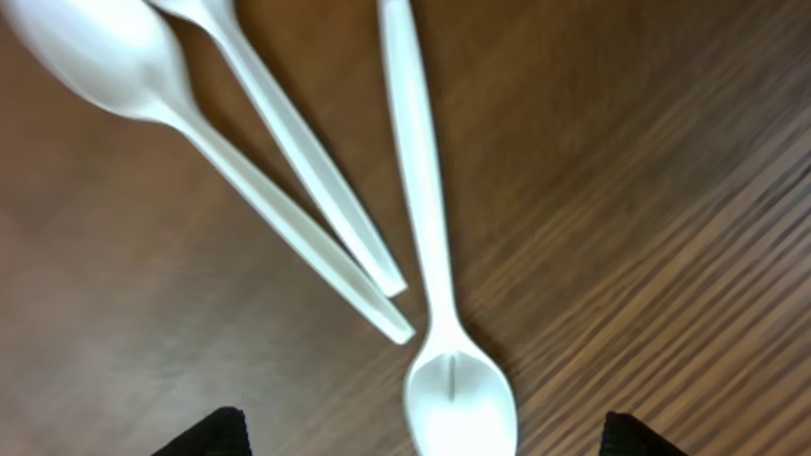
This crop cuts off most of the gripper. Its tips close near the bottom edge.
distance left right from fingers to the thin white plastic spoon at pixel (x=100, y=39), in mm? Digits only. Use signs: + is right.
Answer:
-107
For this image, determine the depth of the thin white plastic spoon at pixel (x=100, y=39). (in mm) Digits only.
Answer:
176
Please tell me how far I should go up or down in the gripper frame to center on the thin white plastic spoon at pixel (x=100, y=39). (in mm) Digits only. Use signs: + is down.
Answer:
-57
